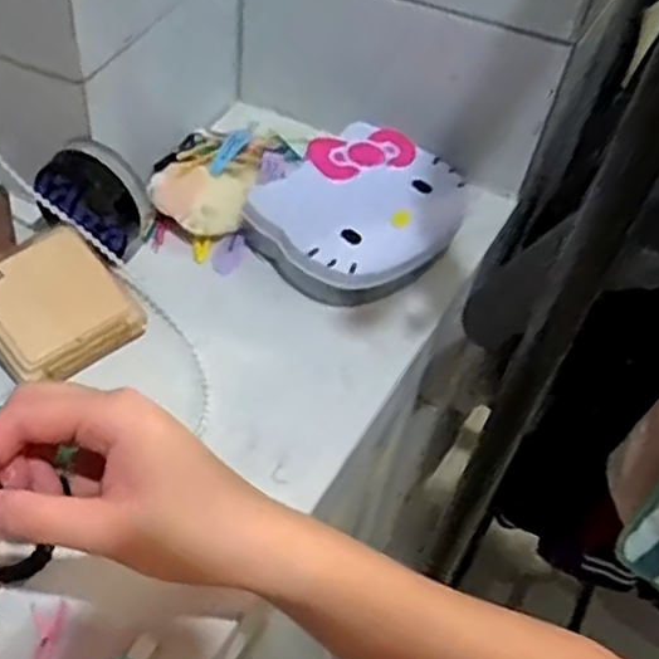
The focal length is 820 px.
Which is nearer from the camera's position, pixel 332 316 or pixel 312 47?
pixel 332 316

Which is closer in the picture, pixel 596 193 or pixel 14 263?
pixel 14 263

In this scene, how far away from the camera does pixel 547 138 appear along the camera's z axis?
56.1 cm

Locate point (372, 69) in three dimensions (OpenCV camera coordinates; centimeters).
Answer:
(2.0, -15.5, 56.2)

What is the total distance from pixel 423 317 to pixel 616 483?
0.471m

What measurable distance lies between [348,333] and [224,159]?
0.150 m

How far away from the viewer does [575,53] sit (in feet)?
1.629

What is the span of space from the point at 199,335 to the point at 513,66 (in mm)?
230

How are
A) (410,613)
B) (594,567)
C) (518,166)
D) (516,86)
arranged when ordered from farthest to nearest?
1. (594,567)
2. (518,166)
3. (516,86)
4. (410,613)

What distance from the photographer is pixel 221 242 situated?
500mm

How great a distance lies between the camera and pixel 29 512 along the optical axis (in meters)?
0.265

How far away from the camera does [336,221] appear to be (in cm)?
48.0

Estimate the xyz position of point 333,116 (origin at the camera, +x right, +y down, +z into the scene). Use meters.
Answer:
(-0.003, -0.138, 0.600)

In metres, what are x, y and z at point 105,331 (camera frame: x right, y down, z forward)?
(-0.120, 0.001, 0.429)

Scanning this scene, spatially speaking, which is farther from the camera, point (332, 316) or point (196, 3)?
point (196, 3)

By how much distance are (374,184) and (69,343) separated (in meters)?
0.199

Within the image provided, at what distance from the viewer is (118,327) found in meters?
0.433

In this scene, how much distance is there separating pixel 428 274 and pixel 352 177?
0.070 m

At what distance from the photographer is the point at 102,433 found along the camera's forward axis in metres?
0.281

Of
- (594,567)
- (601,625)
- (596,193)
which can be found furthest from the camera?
(601,625)

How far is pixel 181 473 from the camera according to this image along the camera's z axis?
28.4 centimetres

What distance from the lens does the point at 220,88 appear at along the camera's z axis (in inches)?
23.24
